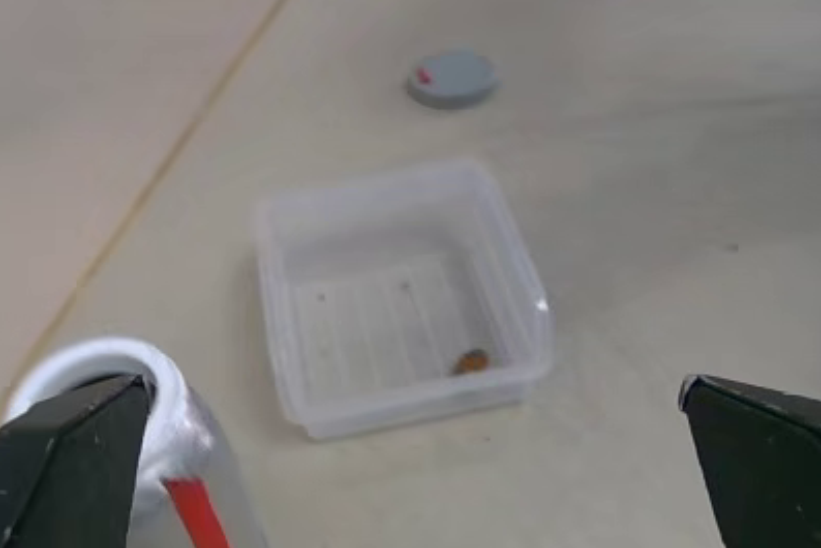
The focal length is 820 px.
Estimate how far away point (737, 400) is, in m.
0.092
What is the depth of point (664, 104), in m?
0.394
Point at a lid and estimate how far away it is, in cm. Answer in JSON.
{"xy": [449, 77], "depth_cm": 42.7}
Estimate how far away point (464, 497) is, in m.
0.272
